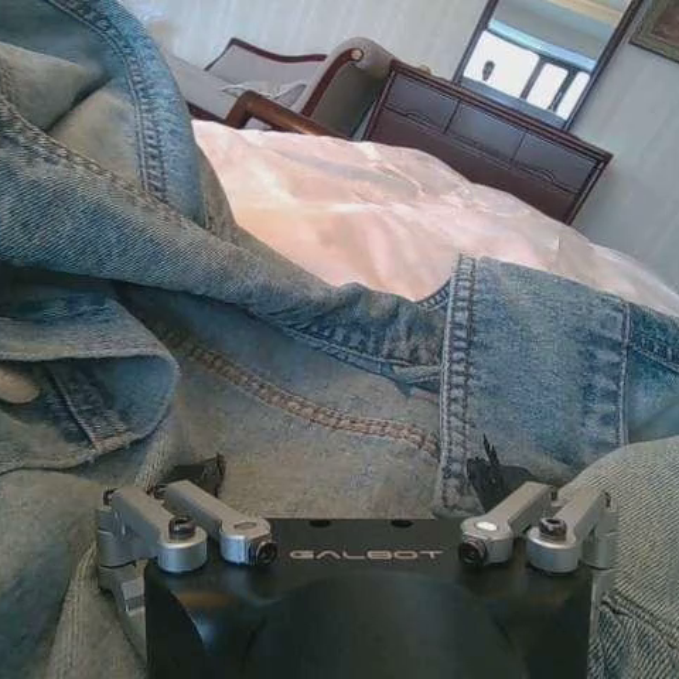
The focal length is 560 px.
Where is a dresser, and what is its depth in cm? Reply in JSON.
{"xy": [507, 152], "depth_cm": 269.8}
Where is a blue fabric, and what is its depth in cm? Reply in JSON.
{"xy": [58, 236], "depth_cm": 19.6}
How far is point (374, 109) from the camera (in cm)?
293.4
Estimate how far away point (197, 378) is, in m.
0.231
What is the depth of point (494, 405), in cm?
24.8
